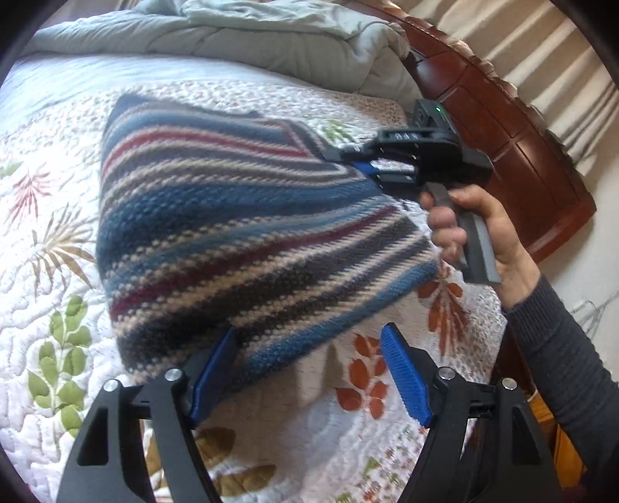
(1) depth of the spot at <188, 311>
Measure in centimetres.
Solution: 9.7 centimetres, roughly.
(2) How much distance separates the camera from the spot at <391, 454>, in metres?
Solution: 0.150 metres from the camera.
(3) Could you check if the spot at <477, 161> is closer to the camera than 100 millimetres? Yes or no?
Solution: No
